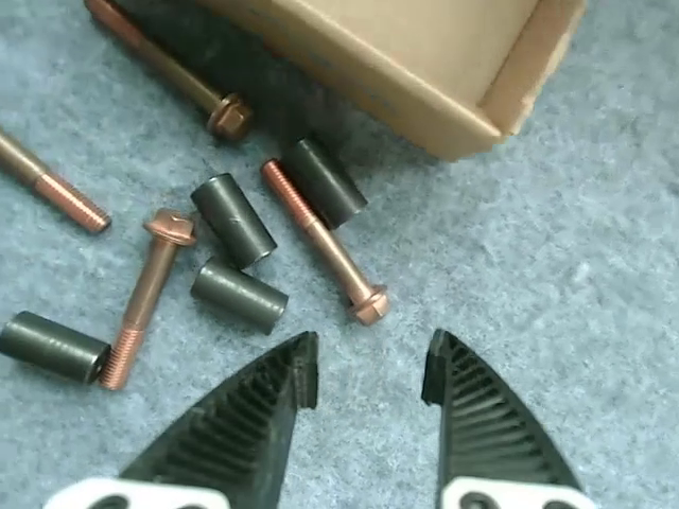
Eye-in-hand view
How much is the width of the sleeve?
2 centimeters

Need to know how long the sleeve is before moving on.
3 centimeters

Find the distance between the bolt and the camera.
19 centimeters

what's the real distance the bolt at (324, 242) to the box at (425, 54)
9 centimeters

